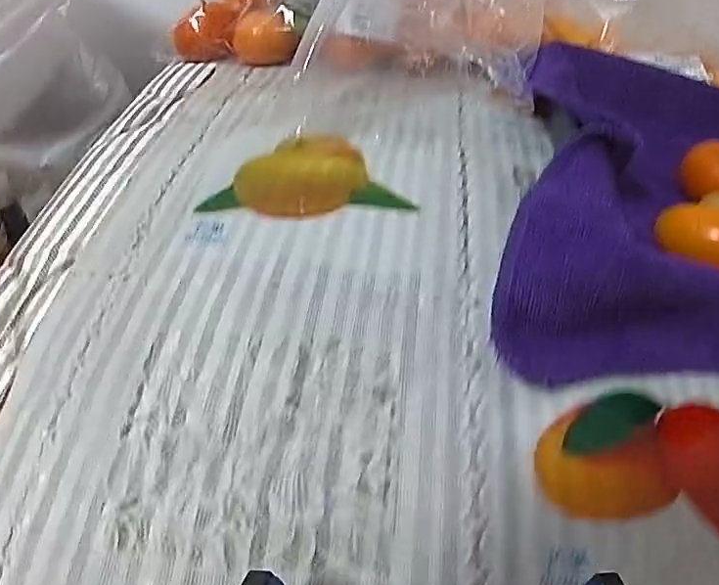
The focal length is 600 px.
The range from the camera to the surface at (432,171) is 26.1 centimeters.
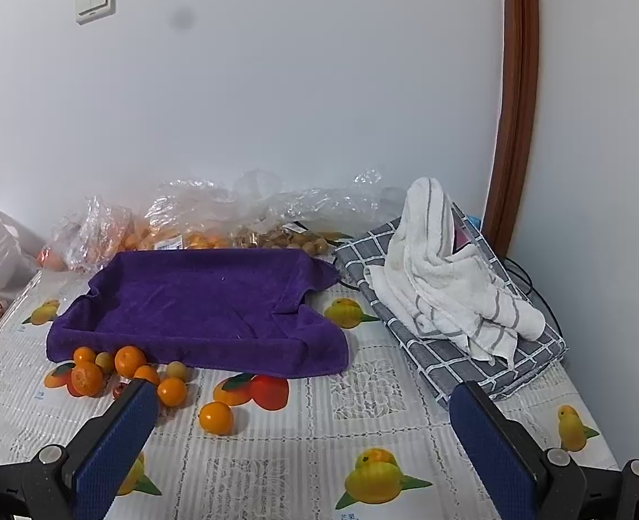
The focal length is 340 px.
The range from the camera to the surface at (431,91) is 56.0 centimeters.
